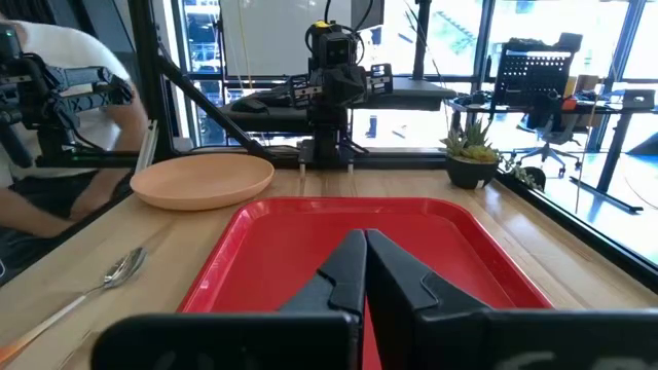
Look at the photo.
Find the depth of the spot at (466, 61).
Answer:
3328 mm
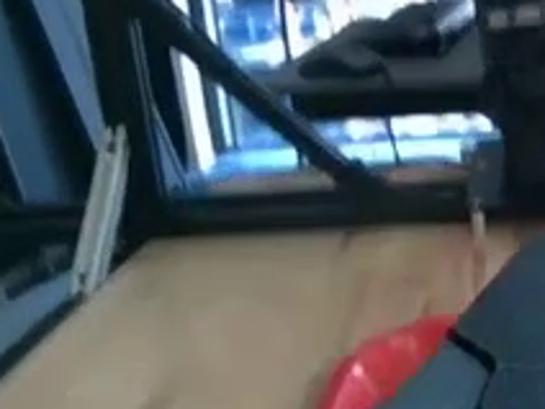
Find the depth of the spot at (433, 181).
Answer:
774 mm
